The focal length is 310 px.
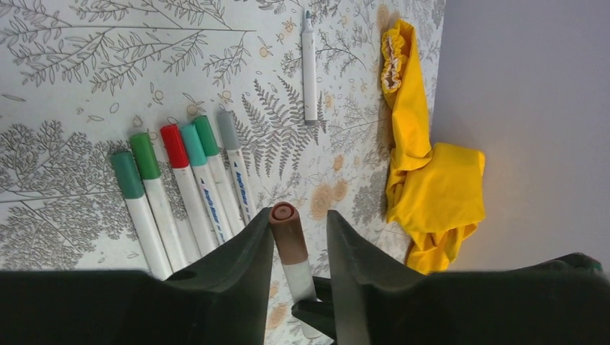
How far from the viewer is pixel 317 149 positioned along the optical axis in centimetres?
35.9

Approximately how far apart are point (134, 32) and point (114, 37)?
0.044 feet

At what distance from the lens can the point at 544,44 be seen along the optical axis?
54.4 centimetres

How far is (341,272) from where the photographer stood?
0.080m

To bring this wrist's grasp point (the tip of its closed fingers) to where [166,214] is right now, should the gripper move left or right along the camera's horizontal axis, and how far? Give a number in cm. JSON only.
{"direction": "left", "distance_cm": 9.8}

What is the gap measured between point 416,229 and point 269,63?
1.234 ft

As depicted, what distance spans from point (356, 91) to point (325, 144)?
0.089 meters

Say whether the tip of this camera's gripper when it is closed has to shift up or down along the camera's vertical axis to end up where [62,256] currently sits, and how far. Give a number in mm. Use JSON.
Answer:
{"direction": "down", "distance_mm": 30}

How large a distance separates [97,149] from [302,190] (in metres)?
0.207

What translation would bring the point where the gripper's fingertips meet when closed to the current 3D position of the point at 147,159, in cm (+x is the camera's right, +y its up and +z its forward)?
(-10.4, 2.9, 5.5)

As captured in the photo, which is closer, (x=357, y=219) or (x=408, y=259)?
(x=357, y=219)

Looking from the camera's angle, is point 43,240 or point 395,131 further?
point 395,131

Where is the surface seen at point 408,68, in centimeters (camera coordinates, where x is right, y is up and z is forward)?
(14.4, 15.2, 43.6)

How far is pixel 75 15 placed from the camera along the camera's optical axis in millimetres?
170

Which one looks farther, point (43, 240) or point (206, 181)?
point (206, 181)

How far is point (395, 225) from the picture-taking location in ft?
1.901

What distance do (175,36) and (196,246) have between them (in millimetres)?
161

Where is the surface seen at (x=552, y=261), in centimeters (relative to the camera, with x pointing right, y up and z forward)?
(10.0, -3.5, 12.5)

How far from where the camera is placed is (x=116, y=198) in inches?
7.97

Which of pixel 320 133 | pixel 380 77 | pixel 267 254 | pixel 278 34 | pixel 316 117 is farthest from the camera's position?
pixel 380 77

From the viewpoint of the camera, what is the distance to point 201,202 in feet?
0.809

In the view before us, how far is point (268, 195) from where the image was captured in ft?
1.020

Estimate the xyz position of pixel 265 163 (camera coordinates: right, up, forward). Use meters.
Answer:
(-0.040, 0.012, 0.300)

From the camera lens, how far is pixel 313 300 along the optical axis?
163 millimetres

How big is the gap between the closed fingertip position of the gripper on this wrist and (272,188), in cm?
16.7

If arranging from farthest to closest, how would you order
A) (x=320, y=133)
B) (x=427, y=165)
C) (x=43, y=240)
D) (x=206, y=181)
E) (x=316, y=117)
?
1. (x=427, y=165)
2. (x=320, y=133)
3. (x=316, y=117)
4. (x=206, y=181)
5. (x=43, y=240)
